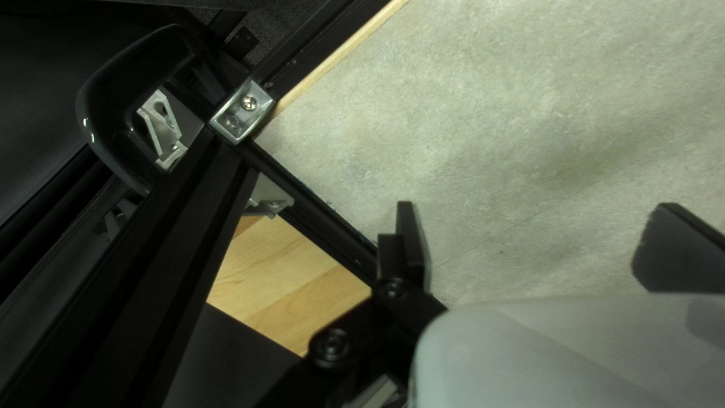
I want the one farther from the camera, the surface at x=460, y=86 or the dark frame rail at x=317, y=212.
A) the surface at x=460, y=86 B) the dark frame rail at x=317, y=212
B
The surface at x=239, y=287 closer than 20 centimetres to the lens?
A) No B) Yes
A
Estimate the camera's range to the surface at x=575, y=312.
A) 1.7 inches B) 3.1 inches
B
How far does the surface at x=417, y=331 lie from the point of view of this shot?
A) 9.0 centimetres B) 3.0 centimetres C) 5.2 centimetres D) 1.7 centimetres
A
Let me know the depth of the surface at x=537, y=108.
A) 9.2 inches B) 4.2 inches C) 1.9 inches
A
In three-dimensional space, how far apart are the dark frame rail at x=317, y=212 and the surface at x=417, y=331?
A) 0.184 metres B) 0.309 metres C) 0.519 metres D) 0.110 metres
A
